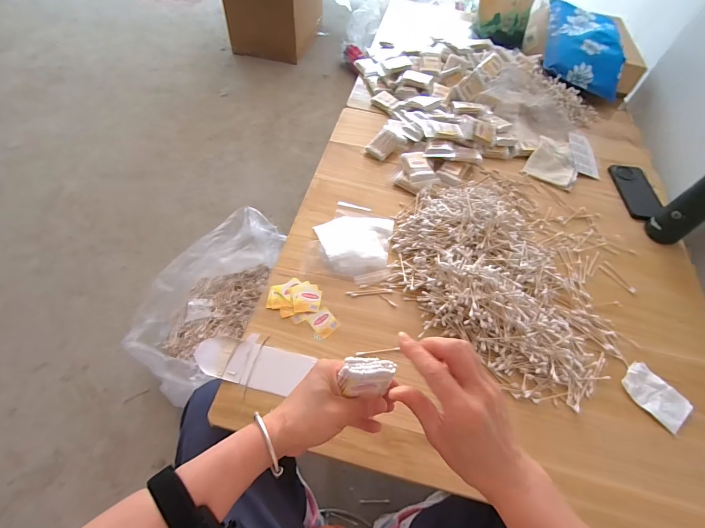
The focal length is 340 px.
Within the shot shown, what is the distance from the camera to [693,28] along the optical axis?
796mm

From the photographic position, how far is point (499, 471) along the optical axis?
264mm

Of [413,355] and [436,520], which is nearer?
[413,355]

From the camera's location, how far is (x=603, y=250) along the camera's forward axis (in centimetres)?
63.4

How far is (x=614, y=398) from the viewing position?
1.605 ft

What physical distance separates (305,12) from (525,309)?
2058 millimetres

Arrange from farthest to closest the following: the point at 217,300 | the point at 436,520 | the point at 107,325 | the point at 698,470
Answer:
the point at 107,325 → the point at 217,300 → the point at 436,520 → the point at 698,470

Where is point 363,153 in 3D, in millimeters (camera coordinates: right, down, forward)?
(26, -249, 774)

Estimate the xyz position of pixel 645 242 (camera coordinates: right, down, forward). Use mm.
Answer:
(552, -40, 647)

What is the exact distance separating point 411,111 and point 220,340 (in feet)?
2.123

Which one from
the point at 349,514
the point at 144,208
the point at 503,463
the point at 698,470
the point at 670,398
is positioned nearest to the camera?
the point at 503,463

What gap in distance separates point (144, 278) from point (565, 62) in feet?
4.632

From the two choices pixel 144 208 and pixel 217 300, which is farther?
pixel 144 208

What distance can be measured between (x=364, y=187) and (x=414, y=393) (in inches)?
19.90

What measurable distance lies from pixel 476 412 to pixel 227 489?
0.682 ft

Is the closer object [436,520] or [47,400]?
[436,520]

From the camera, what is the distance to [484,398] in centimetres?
26.9

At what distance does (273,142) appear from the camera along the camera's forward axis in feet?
5.351

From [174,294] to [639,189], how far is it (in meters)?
1.174

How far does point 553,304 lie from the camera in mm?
568

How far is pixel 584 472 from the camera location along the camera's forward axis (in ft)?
1.492

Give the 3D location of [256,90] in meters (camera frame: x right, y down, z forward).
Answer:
(-0.531, -0.960, 1.902)

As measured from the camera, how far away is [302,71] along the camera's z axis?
1.990 m
